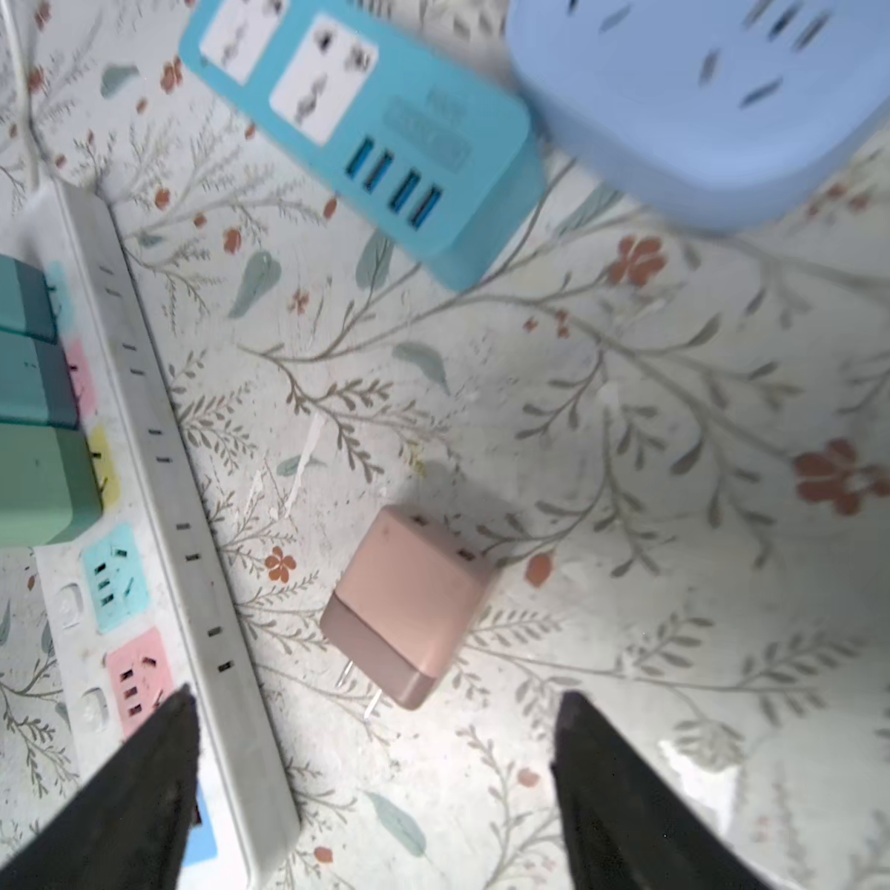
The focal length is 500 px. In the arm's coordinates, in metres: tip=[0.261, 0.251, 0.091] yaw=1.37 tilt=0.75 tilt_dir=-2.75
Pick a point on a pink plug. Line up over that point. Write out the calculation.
Pink plug: pixel (403, 605)
Going straight down, the gripper lands at: (467, 639)
Offset right in the picture ≈ -0.018 m
Offset up in the picture ≈ 0.009 m
Picture right, in the arm's axes = (cos(yaw), sin(yaw)) = (cos(1.37), sin(1.37)) = (0.199, 0.980)
Picture up, in the arm's axes = (-sin(yaw), cos(yaw)) = (-0.980, 0.199)
Move = offset right × picture right + offset up × picture up = -0.018 × (0.199, 0.980) + 0.009 × (-0.980, 0.199) = (-0.012, -0.016) m
Goal = tip + move = (0.261, 0.251) + (-0.012, -0.016) = (0.249, 0.235) m
Distance to move = √((-0.012)² + (-0.016)²) = 0.02000 m
Lined up to begin with (within 0.02 m)? 0.02000 ≥ 0.02, so no
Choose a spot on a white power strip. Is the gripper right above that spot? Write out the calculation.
White power strip: pixel (170, 463)
Going straight down, the gripper lands at: (467, 639)
Offset right in the picture ≈ -0.133 m
Offset up in the picture ≈ 0.055 m
Picture right, in the arm's axes = (cos(yaw), sin(yaw)) = (cos(1.37), sin(1.37)) = (0.199, 0.980)
Picture up, in the arm's axes = (-sin(yaw), cos(yaw)) = (-0.980, 0.199)
Move = offset right × picture right + offset up × picture up = -0.133 × (0.199, 0.980) + 0.055 × (-0.980, 0.199) = (-0.080, -0.119) m
Goal = tip + move = (0.261, 0.251) + (-0.080, -0.119) = (0.181, 0.132) m
Distance to move = √((-0.080)² + (-0.119)²) = 0.143 m
Lined up (within 0.02 m)? 0.143 ≥ 0.02, so no
